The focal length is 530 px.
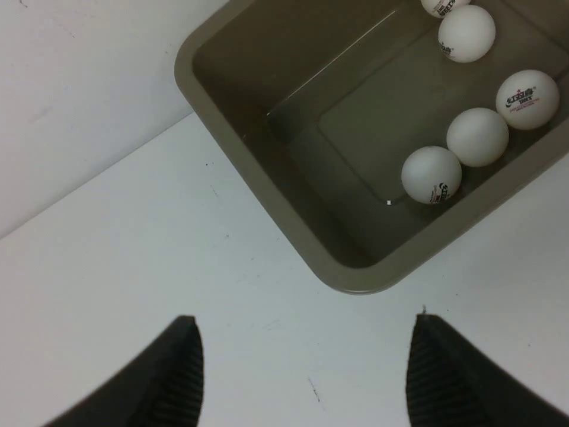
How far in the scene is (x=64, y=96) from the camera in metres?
0.381

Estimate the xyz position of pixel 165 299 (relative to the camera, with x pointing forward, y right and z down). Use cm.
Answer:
(41.4, -9.2, 6.6)

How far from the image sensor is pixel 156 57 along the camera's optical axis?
39.2 centimetres

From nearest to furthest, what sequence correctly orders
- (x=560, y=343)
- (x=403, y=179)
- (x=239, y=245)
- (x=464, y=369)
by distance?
1. (x=464, y=369)
2. (x=560, y=343)
3. (x=403, y=179)
4. (x=239, y=245)

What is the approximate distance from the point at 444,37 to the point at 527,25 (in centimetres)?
6.7

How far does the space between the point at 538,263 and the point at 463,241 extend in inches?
1.90

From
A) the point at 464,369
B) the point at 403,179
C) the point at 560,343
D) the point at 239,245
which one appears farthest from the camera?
the point at 239,245

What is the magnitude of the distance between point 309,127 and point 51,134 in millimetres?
194

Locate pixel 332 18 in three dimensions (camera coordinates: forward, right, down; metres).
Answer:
(0.400, 0.035, -0.145)

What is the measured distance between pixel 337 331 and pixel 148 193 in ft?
0.648

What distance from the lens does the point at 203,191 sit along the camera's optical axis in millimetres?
438

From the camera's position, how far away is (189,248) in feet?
1.388

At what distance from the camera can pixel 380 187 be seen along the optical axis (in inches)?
15.35

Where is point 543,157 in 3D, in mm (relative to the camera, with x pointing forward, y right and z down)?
(284, 137, -30)

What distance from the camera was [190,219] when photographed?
432mm

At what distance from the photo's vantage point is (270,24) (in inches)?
14.66

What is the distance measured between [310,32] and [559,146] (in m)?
0.197

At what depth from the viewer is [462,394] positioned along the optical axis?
3.41 inches

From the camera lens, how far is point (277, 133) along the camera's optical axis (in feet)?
1.407

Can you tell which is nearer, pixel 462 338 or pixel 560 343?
pixel 462 338

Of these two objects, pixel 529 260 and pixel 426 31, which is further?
pixel 426 31

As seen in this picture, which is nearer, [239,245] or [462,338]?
[462,338]

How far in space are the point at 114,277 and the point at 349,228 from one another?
0.637 ft
